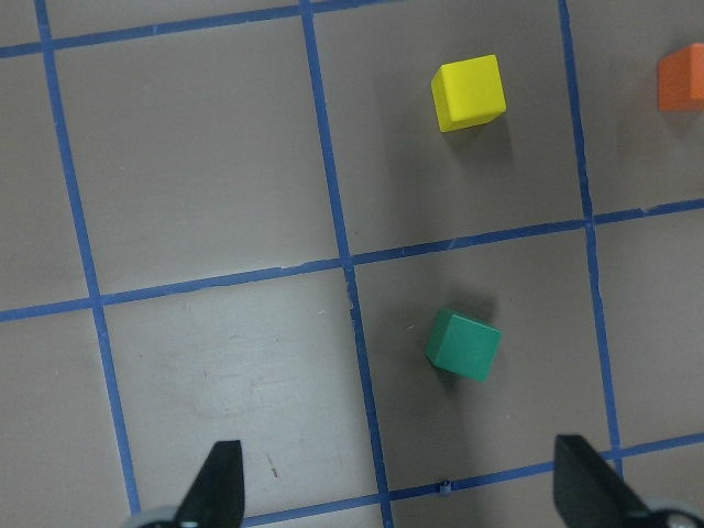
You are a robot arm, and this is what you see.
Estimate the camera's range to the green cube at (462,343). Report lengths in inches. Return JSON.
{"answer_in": 17.6}
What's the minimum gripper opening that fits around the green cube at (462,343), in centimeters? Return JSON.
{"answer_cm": 6.3}
